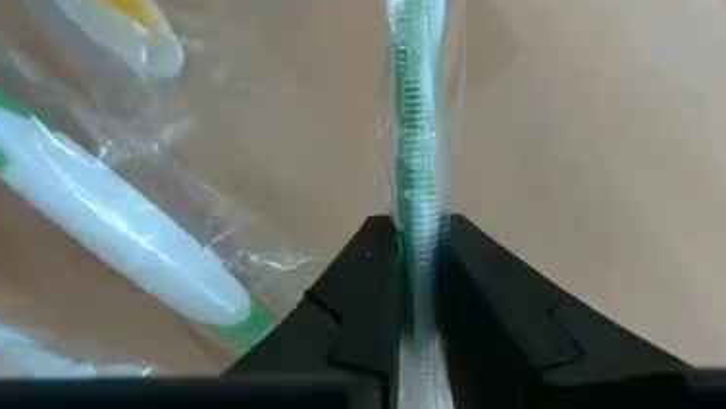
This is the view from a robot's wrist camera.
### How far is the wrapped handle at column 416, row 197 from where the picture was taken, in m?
Around 0.100 m.

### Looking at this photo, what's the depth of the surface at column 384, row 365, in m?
I'd estimate 0.063 m.

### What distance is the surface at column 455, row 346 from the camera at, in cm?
Somewhere near 9.1 cm.

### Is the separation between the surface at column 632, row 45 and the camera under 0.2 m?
yes

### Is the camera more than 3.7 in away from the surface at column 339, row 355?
no

